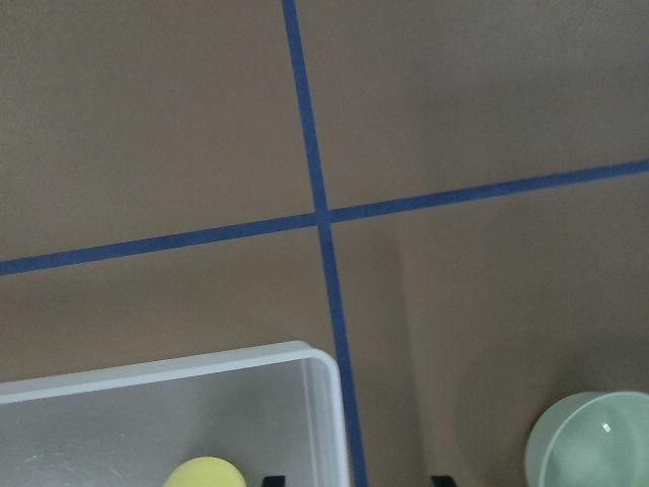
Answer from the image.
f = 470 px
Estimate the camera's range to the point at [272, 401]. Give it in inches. approx. 13.5 in
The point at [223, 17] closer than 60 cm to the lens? yes
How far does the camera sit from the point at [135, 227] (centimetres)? approx. 34.2 cm
